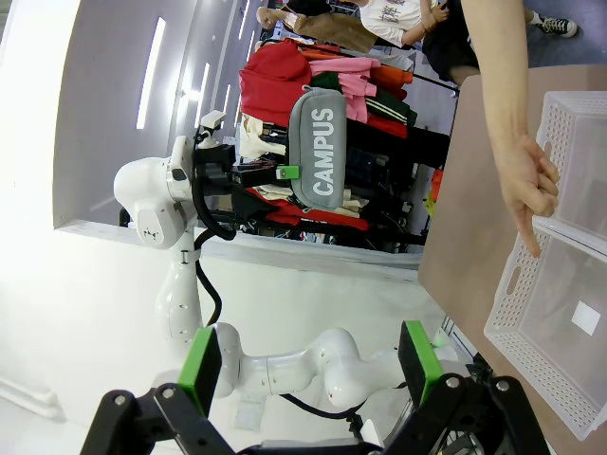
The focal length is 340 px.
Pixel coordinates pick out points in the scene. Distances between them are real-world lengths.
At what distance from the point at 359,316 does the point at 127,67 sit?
2.49m

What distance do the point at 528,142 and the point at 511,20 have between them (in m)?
0.16

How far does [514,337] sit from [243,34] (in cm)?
633.5

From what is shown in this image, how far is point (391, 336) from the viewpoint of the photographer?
2.04m

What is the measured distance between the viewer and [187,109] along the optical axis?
402.9cm

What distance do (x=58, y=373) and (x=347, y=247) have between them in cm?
235.8

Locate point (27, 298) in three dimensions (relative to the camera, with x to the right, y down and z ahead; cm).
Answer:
(-188.5, 43.0, 174.9)

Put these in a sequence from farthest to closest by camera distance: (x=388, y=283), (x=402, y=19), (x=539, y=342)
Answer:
1. (x=388, y=283)
2. (x=402, y=19)
3. (x=539, y=342)

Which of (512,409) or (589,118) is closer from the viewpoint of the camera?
(512,409)

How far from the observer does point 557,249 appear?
0.46 meters

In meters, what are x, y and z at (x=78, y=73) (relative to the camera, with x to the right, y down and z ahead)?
(-1.373, -0.965, 1.578)

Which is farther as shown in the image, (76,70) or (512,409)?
(76,70)

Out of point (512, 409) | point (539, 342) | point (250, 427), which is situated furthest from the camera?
point (250, 427)

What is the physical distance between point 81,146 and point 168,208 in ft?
5.95

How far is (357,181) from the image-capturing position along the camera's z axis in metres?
1.86

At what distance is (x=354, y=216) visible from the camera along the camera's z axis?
1939mm

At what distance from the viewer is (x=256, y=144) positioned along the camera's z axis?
1828 mm

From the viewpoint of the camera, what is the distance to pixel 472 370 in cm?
75.1

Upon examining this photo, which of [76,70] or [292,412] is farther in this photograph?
[292,412]

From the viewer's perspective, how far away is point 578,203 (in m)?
0.42

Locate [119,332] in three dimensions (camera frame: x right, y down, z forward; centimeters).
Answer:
(-117.0, 61.1, 187.4)

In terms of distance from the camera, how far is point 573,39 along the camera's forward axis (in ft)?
3.52

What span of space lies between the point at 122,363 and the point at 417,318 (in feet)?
6.36
